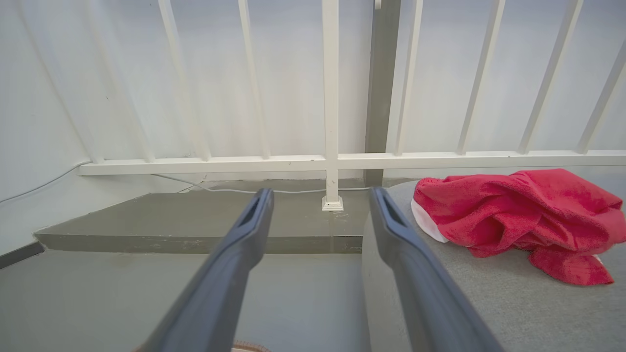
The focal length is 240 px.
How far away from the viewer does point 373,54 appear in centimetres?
74.7

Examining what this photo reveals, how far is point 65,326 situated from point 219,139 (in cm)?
72.0

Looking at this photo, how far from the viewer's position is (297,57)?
813mm

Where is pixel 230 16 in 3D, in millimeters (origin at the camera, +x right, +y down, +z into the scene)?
(-262, -517, 758)

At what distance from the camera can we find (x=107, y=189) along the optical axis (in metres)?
0.861

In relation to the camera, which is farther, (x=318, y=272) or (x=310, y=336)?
(x=318, y=272)

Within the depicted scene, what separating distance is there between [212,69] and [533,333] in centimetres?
99.6

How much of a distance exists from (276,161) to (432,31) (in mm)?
648

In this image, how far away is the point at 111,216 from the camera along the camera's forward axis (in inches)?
32.76

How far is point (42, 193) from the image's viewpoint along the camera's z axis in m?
0.739

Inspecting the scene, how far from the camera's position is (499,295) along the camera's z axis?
23.5 centimetres

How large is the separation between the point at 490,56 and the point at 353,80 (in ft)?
1.344

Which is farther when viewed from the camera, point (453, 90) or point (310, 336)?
point (453, 90)

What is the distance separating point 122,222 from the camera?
80.0 cm

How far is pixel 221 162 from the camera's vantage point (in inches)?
29.37

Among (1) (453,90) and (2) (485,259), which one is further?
(1) (453,90)

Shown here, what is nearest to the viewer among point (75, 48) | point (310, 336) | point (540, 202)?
point (540, 202)

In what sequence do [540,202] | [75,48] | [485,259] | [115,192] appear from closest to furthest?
1. [540,202]
2. [485,259]
3. [75,48]
4. [115,192]

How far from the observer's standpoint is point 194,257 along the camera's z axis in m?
0.747

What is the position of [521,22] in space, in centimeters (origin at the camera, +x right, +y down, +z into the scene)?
(65.9, -48.6, 71.2)

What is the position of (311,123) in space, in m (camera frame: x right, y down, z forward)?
(-0.002, -0.202, 0.927)

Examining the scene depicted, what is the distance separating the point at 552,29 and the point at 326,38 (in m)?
0.758

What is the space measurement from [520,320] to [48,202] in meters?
1.206
